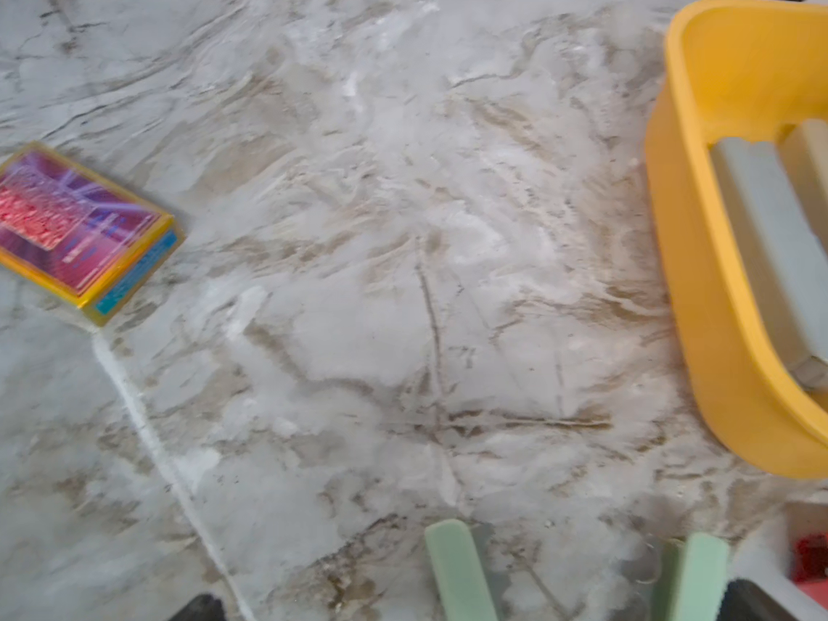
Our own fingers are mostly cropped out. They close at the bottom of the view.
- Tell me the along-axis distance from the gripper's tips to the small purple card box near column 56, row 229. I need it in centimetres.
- 16.7 centimetres ahead.
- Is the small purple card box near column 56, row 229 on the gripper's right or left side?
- Left for the small purple card box near column 56, row 229.
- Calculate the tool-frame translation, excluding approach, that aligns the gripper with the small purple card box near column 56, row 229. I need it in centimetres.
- You'd move 19.4 centimetres left and 2.7 centimetres up.
